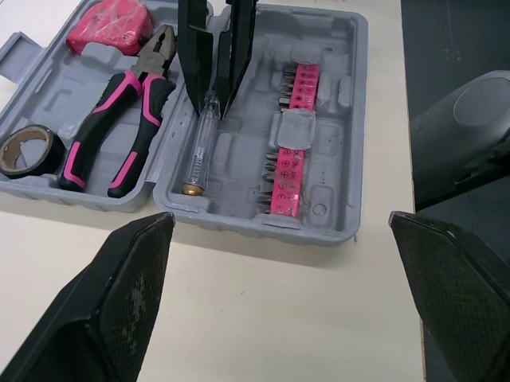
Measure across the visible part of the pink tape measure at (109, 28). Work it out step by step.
Real span ≈ 6.4 cm
Endpoints: (73, 28), (152, 28)
Span in pixels = 152 - 73 = 79 px
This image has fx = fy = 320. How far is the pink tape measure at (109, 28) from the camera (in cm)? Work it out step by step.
Depth = focal length × real span / span in pixels = 320 × 6.4 / 79 = 25.9 cm
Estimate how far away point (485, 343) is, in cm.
6.1
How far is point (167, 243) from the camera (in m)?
0.095
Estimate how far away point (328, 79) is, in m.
0.230
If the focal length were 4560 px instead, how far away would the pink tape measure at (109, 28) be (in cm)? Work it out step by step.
Depth = focal length × real span / span in pixels = 4560 × 6.4 / 79 = 369.4 cm
